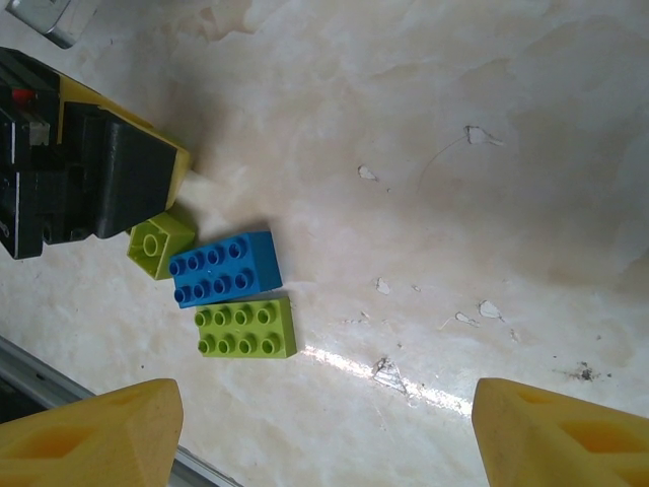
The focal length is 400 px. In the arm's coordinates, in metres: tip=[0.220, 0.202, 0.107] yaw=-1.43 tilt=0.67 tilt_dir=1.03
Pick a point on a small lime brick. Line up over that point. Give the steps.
Small lime brick: at (160, 244)
Where the gripper would land: (440, 318)
Error right in the picture ≈ -0.160 m
Error up in the picture ≈ 0.031 m
Picture right, in the arm's axes = (cos(yaw), sin(yaw)) = (cos(-1.43), sin(-1.43)) = (0.140, -0.990)
Picture up, in the arm's axes = (-sin(yaw), cos(yaw)) = (0.990, 0.140)
Move = error right × picture right + error up × picture up = -0.160 × (0.140, -0.990) + 0.031 × (0.990, 0.140) = (0.008, 0.163) m
Target = tip + move = (0.220, 0.202) + (0.008, 0.163) = (0.228, 0.365) m
Distance to move = √(0.008² + 0.163²) = 0.163 m
Lined up to begin with (within 0.02 m)? 0.163 ≥ 0.02, so no
